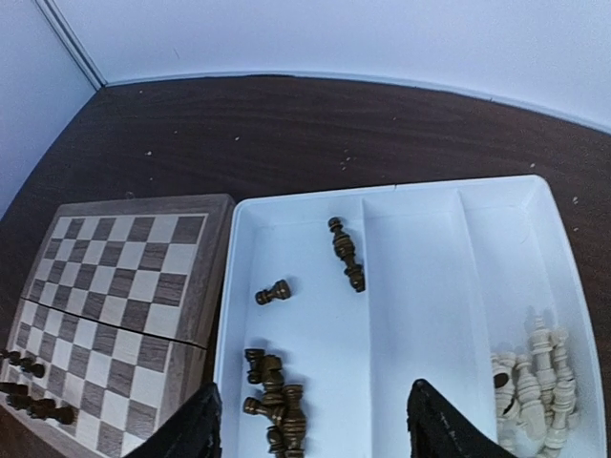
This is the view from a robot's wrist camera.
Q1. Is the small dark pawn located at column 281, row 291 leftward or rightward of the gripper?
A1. left

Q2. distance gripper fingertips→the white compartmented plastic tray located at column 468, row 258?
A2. 18.4 cm

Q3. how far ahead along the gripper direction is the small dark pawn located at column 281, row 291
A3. 14.6 cm

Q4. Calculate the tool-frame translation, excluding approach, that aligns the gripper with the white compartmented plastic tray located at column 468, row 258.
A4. right 11.9 cm / down 2.7 cm

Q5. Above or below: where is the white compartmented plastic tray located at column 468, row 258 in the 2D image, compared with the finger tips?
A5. above

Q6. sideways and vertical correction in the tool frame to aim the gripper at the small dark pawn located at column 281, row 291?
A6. left 2.5 cm / down 6.0 cm

